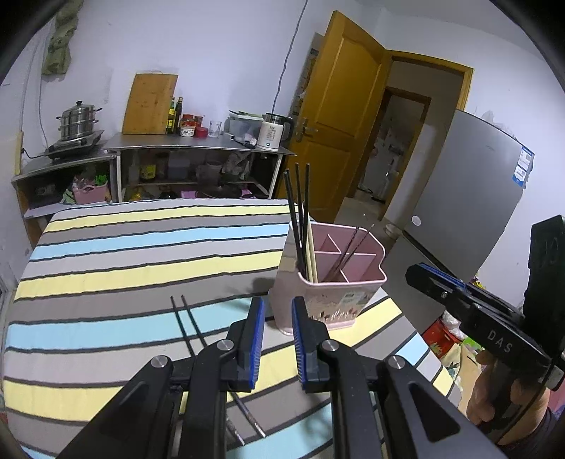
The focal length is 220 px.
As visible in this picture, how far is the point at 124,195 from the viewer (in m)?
1.176

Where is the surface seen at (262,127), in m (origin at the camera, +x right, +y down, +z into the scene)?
(-0.109, -0.744, 1.212)

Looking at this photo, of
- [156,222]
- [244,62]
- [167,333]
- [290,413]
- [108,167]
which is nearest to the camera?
[290,413]

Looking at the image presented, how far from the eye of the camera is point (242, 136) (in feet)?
4.447

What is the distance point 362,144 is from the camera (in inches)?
70.07

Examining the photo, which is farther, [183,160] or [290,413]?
[183,160]

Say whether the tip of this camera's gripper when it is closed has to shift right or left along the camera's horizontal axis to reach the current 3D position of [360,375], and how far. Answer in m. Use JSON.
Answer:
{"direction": "right", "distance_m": 0.027}

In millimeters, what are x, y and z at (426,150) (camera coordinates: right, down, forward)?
(1886, -1239, 2117)

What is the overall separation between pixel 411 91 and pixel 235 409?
3.469 metres

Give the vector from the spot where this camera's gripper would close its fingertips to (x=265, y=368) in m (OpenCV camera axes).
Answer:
(-0.019, 0.125, 0.122)

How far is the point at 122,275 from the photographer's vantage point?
0.975 feet

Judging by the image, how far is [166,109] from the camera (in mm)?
1067

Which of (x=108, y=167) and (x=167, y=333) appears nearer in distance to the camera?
(x=167, y=333)

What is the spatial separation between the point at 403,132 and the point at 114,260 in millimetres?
4059

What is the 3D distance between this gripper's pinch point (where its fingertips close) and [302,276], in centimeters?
13.0

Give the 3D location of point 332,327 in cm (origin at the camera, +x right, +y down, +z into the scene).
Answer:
(8.6, 13.2, 33.1)

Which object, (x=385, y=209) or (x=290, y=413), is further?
(x=385, y=209)

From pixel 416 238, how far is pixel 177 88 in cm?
176.4

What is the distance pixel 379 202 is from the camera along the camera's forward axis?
12.178 ft

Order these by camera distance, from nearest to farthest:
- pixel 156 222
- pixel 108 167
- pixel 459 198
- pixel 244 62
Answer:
1. pixel 156 222
2. pixel 459 198
3. pixel 108 167
4. pixel 244 62

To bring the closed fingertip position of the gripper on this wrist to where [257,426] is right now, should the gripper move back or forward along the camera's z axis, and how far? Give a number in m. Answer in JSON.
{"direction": "forward", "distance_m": 0.055}

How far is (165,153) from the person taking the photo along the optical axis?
1.231 metres

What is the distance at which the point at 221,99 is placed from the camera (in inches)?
50.26

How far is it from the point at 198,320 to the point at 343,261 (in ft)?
0.735

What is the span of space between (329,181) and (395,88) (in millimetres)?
2094

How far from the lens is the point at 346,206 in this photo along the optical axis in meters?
2.980

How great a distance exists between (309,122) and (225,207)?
45.99 inches
